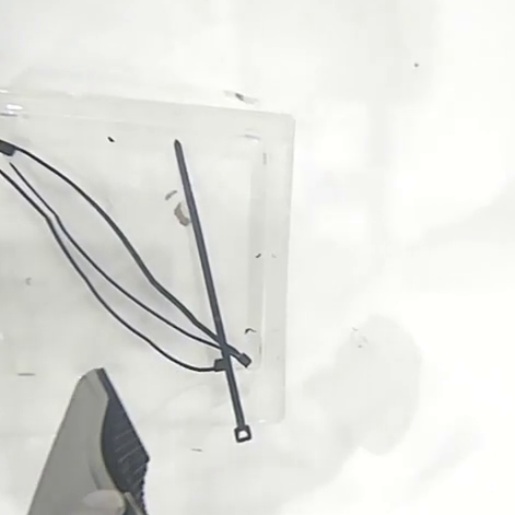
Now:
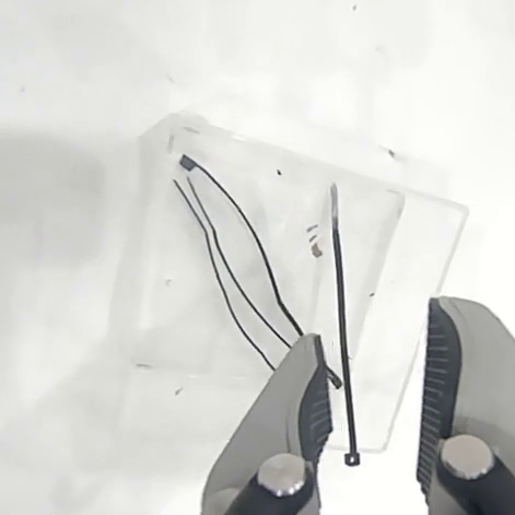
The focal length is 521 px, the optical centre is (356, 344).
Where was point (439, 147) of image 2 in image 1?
[291, 77]
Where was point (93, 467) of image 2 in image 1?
[2, 495]
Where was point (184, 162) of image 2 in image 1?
[1, 147]
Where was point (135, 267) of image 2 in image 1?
out of view
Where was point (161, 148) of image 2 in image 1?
out of view
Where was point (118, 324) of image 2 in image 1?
out of view
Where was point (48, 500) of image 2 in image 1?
out of view
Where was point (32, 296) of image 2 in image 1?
out of view
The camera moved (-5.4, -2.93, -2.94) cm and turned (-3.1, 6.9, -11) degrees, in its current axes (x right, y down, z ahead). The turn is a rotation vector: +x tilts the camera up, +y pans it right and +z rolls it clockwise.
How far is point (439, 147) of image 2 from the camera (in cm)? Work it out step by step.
Match in image 1: (291, 77)
Lens distortion: too large to triangulate
Estimated depth ≈ 19.1 cm
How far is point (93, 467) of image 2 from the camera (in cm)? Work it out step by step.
Match in image 1: (2, 495)
Lens distortion: too large to triangulate
Estimated depth ≈ 19.1 cm
